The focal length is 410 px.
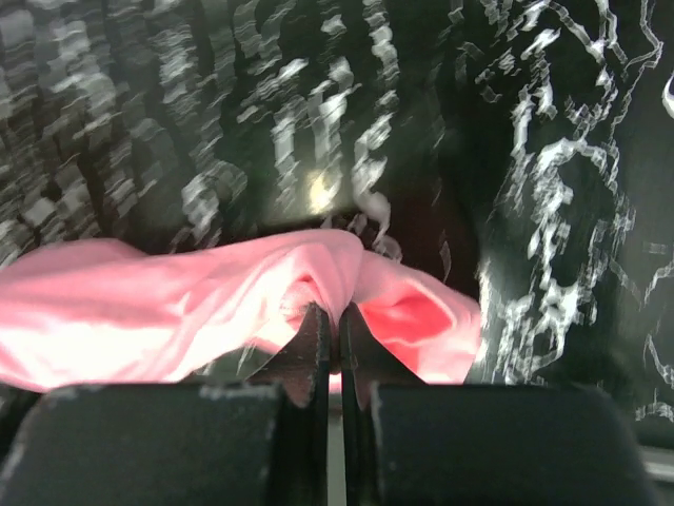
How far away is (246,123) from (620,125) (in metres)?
0.294

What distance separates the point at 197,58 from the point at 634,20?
13.34 inches

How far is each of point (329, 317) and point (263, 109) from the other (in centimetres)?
28.5

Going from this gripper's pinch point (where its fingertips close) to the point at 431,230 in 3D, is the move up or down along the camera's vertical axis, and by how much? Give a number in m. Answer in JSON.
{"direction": "up", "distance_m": 0.042}

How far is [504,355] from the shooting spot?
13.71 inches

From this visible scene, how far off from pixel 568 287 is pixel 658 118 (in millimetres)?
131

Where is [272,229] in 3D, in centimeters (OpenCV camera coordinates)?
(-6.5, -2.7, 38.9)

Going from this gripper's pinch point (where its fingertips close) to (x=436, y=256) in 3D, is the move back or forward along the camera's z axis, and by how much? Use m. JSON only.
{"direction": "forward", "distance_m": 0.197}

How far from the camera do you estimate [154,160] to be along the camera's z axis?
0.409 meters

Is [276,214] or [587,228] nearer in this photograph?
[587,228]

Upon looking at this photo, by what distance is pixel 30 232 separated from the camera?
0.488m

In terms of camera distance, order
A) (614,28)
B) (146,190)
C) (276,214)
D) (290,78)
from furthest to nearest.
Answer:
1. (146,190)
2. (276,214)
3. (290,78)
4. (614,28)

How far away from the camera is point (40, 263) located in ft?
1.059

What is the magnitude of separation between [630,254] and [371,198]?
0.657 ft

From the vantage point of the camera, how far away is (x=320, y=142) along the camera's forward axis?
353mm

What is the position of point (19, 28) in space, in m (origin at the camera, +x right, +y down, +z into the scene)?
(-0.332, -0.236, 0.422)

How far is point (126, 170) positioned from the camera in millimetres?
423

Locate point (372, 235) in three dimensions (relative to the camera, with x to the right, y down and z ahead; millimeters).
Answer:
(27, -19, 359)

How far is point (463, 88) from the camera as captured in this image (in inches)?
12.16

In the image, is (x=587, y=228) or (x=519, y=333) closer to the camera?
(x=587, y=228)

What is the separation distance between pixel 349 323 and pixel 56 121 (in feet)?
1.546

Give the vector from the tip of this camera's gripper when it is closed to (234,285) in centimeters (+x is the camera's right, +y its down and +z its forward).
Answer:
(-6.8, -0.1, 11.9)

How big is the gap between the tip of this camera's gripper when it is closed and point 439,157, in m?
0.218

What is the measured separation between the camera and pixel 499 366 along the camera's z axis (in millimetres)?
351

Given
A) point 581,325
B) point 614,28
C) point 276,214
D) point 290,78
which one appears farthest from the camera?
point 276,214

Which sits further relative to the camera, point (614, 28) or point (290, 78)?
point (290, 78)

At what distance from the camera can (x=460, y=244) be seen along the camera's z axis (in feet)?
1.106
